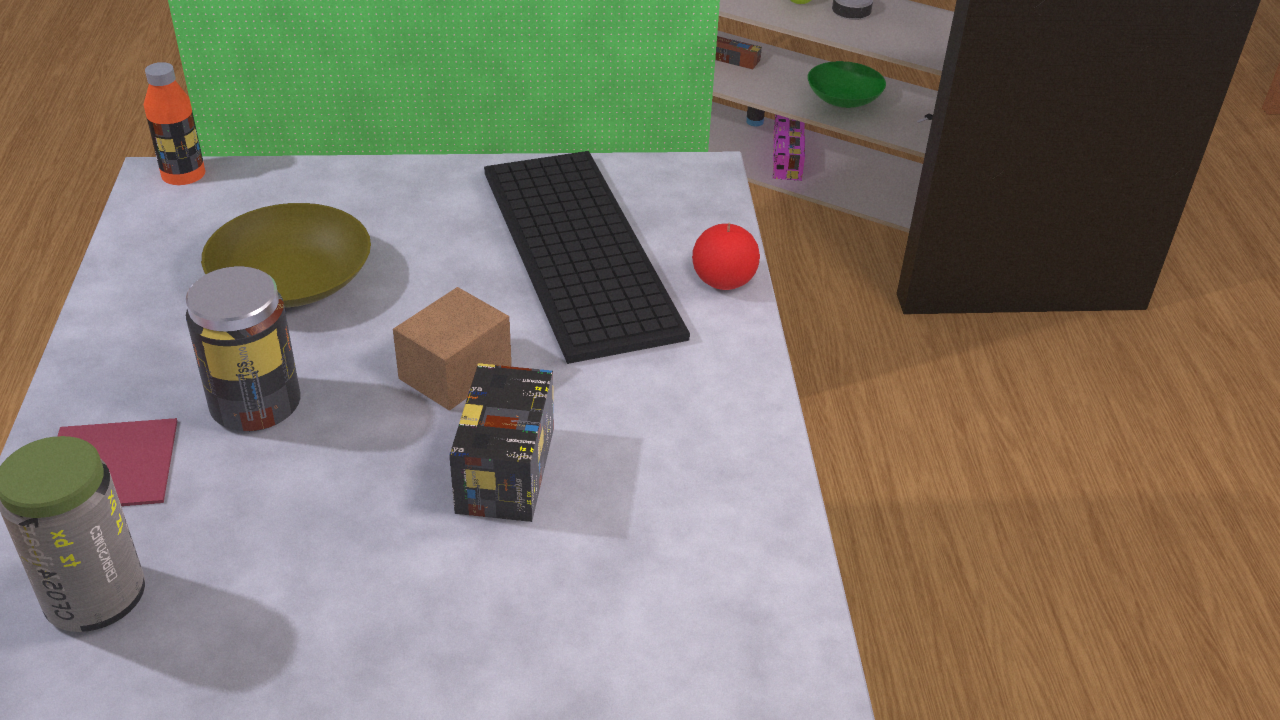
1. If you measured straight from the bottle at pixel 172,127 to the bowl at pixel 293,248 with a ruler, what would you get? No need to be exact. Answer in a sentence.
The estimated distance from the bowl at pixel 293,248 to the bottle at pixel 172,127 is 21 centimetres.
2. Give an estimate of the distance between the box at pixel 502,442 and the keyboard at pixel 584,258. No need to be exact. Answer in a sentence.
The Euclidean distance from the box at pixel 502,442 to the keyboard at pixel 584,258 measures 35 centimetres.
3. What is the distance between the camera and the bottle at pixel 172,127? No need to be exact. Answer in a sentence.
From where the picture was taken, the bottle at pixel 172,127 is about 147 centimetres away.
